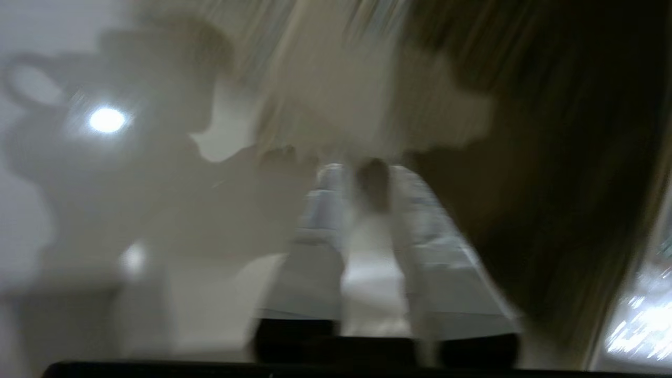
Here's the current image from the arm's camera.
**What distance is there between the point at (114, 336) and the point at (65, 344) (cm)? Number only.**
10.2

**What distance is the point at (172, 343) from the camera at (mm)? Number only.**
439

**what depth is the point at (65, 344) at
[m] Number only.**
0.319

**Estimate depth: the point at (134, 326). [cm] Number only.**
43.0

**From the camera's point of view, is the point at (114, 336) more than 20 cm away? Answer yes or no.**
yes

